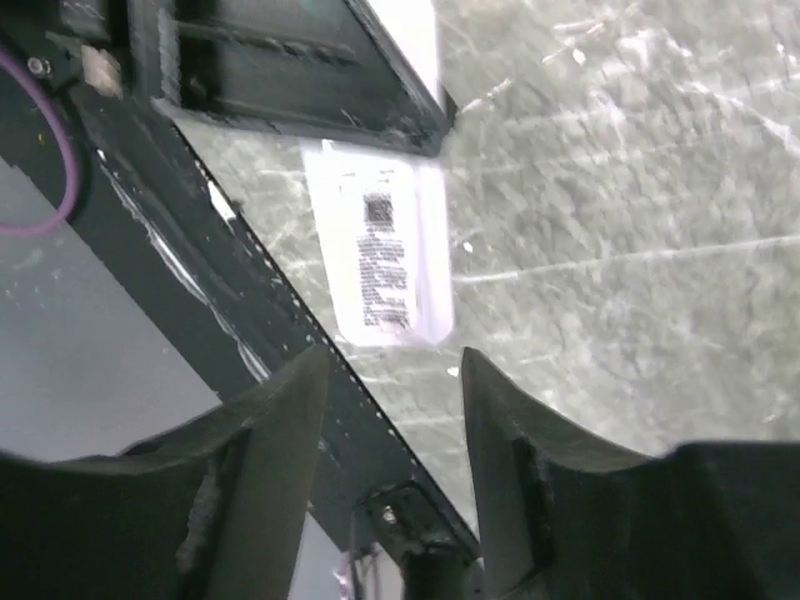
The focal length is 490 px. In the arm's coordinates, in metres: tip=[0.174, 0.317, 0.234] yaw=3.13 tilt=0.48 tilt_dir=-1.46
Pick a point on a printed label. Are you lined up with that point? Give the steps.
Printed label: pixel (381, 256)
Spot straight below the gripper: (402, 307)
Gap right in the image ≈ -0.007 m
Gap up in the image ≈ 0.020 m
Image right, in the arm's axes = (cos(yaw), sin(yaw)) = (cos(3.13), sin(3.13)) = (-1.000, 0.012)
Image up, in the arm's axes = (-sin(yaw), cos(yaw)) = (-0.012, -1.000)
Move = gap right · image right + gap up · image up = -0.007 · (-1.000, 0.012) + 0.020 · (-0.012, -1.000) = (0.007, -0.020) m
New position = tip + move = (0.174, 0.317) + (0.007, -0.020) = (0.181, 0.297) m
Length of the move = √(0.007² + (-0.020)²) = 0.021 m
Lined up (within 0.02 m)? 0.021 ≥ 0.02, so no
